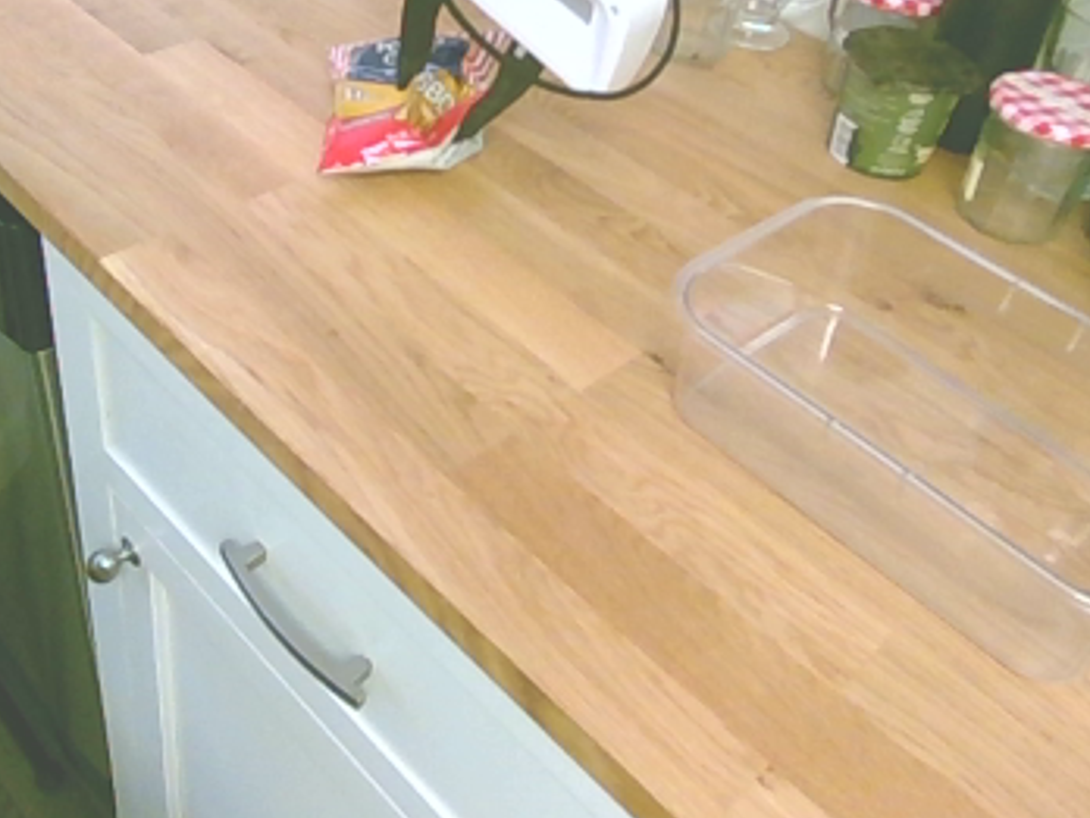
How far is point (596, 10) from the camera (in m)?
0.672
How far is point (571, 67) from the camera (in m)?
0.698
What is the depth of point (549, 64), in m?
0.708
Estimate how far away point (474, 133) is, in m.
0.775
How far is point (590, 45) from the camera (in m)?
0.684
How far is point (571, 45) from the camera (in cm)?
69.2
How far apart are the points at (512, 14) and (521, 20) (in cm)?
0.7
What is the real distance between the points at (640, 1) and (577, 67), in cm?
5.4
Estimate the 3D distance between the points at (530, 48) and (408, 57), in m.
0.110
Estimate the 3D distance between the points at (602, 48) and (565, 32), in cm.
2.9
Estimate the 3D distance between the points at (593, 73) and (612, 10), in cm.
4.2
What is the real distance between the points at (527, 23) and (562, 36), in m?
0.025
